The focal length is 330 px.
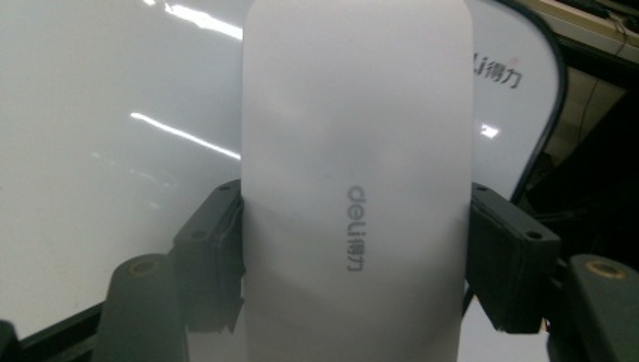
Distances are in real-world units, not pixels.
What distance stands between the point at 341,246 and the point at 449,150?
0.123ft

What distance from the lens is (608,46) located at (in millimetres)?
1039

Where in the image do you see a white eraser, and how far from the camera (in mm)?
(354, 113), 83 mm

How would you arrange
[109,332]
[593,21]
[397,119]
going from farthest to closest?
1. [593,21]
2. [397,119]
3. [109,332]

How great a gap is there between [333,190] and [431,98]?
0.034 meters

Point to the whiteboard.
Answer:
(91, 151)

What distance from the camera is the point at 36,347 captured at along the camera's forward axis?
0.180ft

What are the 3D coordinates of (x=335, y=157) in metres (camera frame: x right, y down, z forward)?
(0.004, -0.006, 0.084)

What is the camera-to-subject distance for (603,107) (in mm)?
1184

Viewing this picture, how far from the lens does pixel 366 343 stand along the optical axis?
0.089 metres

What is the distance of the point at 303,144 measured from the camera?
0.275 ft

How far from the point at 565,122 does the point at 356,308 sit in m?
1.557

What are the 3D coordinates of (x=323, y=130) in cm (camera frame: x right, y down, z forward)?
(0.1, -1.3, 8.4)

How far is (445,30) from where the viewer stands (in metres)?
0.084

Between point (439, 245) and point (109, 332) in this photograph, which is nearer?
point (109, 332)

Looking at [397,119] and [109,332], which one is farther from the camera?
[397,119]

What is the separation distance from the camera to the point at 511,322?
71 millimetres

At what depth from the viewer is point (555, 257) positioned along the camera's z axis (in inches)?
2.63

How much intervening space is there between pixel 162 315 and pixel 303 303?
4.2cm
